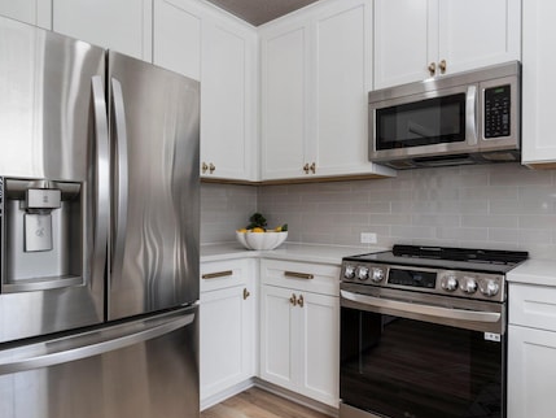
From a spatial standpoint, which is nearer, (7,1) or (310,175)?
(7,1)

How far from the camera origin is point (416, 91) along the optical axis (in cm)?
197

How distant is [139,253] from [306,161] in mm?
1276

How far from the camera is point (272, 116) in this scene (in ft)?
9.02

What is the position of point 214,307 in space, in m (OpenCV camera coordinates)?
(-0.37, 0.58, 2.28)

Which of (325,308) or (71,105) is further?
(325,308)

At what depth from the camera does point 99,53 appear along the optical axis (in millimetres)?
1562

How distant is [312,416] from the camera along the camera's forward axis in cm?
223

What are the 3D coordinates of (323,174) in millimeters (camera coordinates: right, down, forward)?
(295, -216, 2450)

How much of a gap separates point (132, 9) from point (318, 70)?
109cm

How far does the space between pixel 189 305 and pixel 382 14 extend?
187cm

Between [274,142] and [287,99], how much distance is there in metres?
0.30

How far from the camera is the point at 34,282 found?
4.58 feet

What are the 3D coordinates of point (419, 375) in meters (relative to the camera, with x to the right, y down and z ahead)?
(0.66, 0.78, 1.72)

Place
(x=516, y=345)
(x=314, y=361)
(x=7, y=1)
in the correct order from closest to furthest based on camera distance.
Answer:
(x=516, y=345) < (x=7, y=1) < (x=314, y=361)

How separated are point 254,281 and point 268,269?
0.14m

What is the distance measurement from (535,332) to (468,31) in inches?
55.2

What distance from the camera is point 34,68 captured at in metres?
1.40

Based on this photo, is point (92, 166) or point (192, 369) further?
point (192, 369)

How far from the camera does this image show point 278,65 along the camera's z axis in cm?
272

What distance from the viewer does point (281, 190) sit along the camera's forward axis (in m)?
3.14

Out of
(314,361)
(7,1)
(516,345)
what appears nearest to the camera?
(516,345)

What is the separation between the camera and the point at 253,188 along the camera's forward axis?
10.9ft
